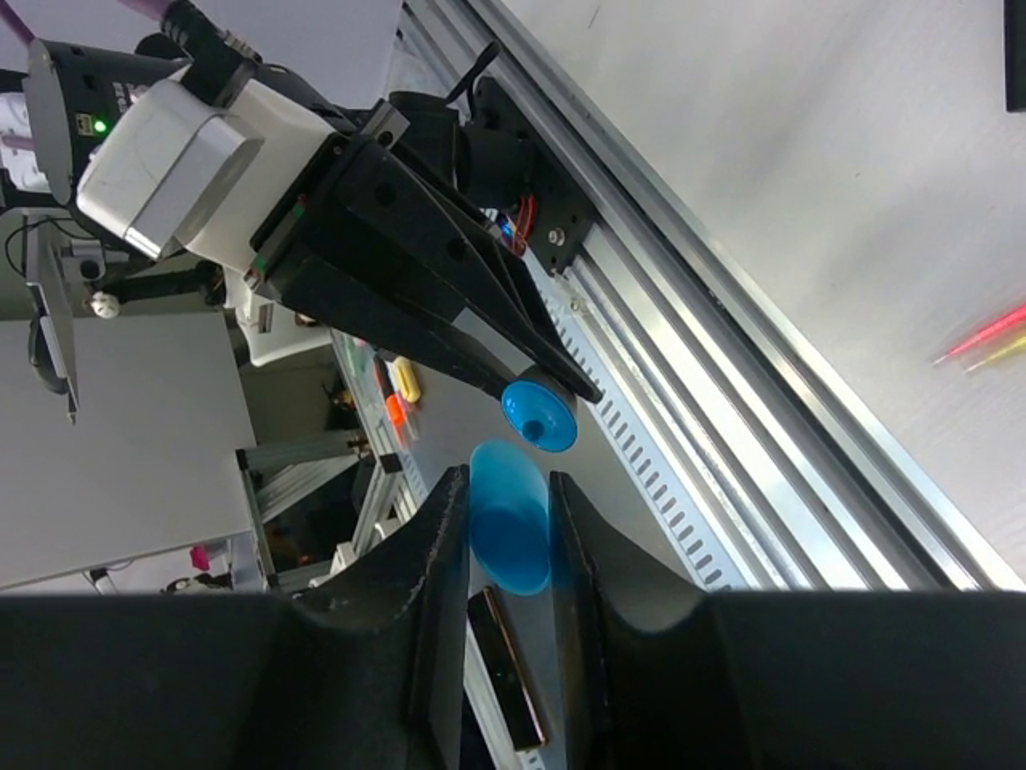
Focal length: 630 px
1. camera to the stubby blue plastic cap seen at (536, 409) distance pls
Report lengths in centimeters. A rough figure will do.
Roughly 20 centimeters
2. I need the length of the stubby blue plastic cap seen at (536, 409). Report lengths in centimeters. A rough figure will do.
Roughly 3 centimeters
